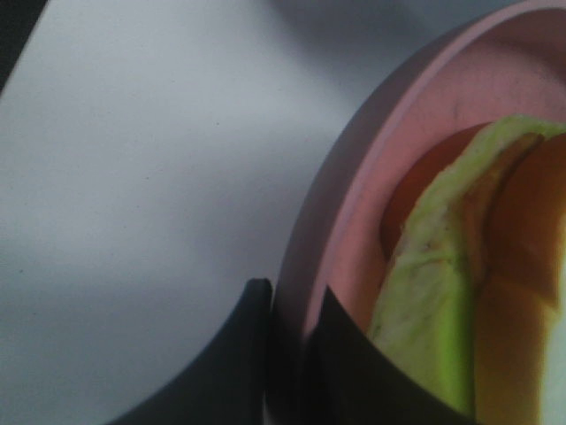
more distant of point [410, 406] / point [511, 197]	point [511, 197]
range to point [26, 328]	21.2 cm
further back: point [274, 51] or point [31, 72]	point [274, 51]
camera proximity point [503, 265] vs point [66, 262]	point [503, 265]
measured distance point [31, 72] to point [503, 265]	20.2 cm
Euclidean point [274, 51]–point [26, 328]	19.6 cm
